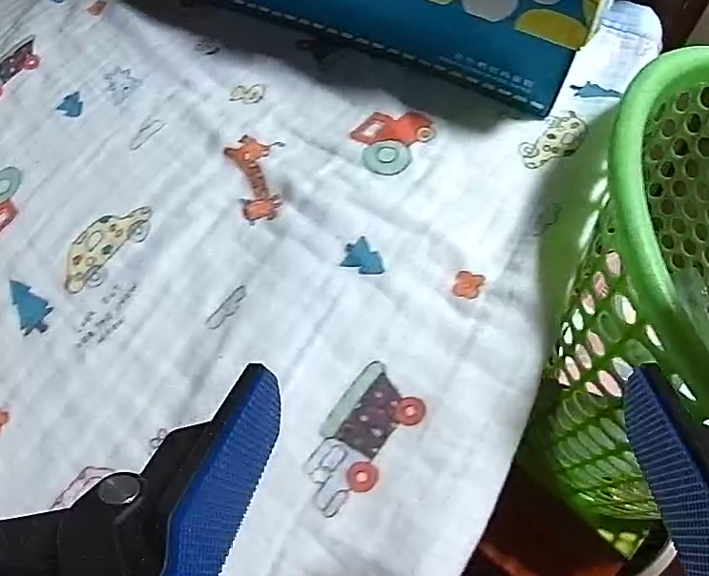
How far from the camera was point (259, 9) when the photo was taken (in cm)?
31.3

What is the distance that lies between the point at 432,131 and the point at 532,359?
123mm

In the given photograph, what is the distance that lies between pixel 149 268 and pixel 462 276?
13.2cm

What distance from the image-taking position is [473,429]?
210mm

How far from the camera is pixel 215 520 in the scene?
91 millimetres

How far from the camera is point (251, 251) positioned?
246 millimetres

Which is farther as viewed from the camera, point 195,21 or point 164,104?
point 195,21

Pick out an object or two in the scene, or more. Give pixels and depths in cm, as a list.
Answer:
- printed cloth (68,145): 26.9 cm

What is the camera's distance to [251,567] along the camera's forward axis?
18.6 centimetres

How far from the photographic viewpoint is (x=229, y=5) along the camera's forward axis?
320 mm

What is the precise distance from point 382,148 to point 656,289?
143mm

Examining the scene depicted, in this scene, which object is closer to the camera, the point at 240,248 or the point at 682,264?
the point at 240,248

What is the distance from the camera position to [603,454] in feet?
0.953

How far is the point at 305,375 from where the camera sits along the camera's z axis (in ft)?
0.722

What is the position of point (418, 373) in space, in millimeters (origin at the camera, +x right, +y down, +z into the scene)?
(24, 33, 221)

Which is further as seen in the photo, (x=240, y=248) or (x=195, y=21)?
(x=195, y=21)

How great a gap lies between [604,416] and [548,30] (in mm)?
190

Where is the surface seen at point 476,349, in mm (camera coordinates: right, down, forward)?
(47, 24, 225)
